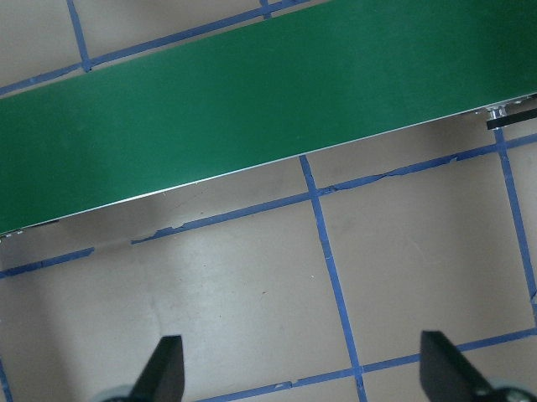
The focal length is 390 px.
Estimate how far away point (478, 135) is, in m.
0.483
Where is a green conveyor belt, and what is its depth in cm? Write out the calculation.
Location: (336, 71)
Edge pixels: (244, 28), (279, 157)
Size in the image = sqrt((279 - 244)**2 + (157 - 28)**2) = 134 px
True size ~ 14.5 cm
Distance from the camera = focal length * true size / size in the image = 390 * 14.5 / 134 = 42.2 cm
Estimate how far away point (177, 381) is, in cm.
13.6
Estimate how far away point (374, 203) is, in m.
0.497
